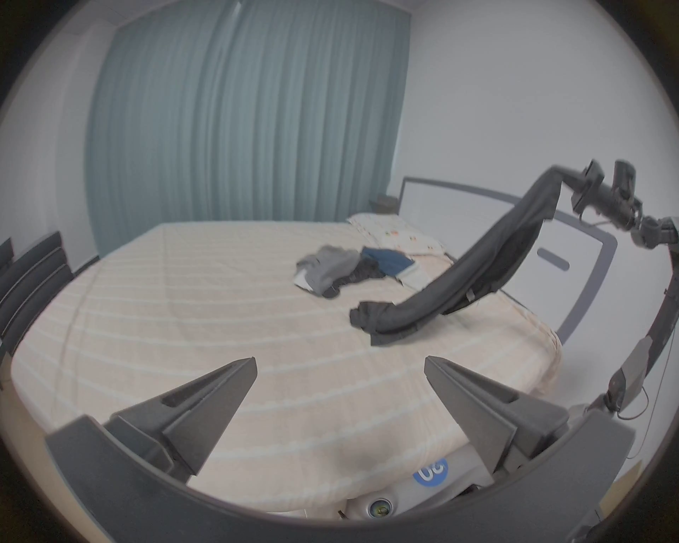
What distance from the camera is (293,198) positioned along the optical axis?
1.553 m

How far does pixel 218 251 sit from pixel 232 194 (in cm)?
94.6

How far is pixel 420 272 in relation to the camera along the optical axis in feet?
2.090

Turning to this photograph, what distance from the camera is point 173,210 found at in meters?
1.286

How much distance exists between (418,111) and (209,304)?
1887 millimetres

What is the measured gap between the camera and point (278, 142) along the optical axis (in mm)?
1300

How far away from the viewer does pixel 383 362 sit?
372 millimetres

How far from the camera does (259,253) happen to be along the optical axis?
0.774 m

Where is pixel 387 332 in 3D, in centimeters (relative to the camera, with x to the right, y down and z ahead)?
(11.7, 14.7, 41.5)

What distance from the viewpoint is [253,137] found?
1223 mm

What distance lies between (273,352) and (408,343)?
0.321 m

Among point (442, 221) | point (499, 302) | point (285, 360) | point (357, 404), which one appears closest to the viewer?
point (357, 404)

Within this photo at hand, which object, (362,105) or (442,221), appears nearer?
(442,221)

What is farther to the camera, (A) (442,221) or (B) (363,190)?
(B) (363,190)

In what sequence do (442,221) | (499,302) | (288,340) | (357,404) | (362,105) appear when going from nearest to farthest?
(357,404) < (288,340) < (499,302) < (442,221) < (362,105)

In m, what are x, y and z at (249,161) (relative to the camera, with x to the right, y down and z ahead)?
(-0.743, -0.915, 1.311)

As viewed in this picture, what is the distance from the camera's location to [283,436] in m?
0.219

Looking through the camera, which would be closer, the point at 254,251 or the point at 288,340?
the point at 288,340

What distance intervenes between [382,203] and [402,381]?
5.302 feet

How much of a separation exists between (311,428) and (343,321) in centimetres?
27.4

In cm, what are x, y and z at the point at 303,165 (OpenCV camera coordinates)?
(-29.8, -91.1, 144.5)

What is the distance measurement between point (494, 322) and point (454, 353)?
0.919 ft

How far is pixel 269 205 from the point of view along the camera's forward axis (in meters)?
1.530
